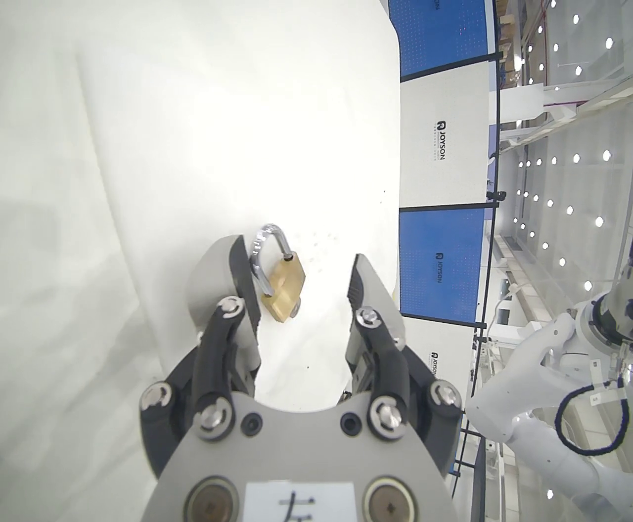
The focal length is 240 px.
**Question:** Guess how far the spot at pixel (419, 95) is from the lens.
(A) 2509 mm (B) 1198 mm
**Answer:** A

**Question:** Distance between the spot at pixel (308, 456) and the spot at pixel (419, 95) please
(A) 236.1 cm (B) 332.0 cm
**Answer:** B

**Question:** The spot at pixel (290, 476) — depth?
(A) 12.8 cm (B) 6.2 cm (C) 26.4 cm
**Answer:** B

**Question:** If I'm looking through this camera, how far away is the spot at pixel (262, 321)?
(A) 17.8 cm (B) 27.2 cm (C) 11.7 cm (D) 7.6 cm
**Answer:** A

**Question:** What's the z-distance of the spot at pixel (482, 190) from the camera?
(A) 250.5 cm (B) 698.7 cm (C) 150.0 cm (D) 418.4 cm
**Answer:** A

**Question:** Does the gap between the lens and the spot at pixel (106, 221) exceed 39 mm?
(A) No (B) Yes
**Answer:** B

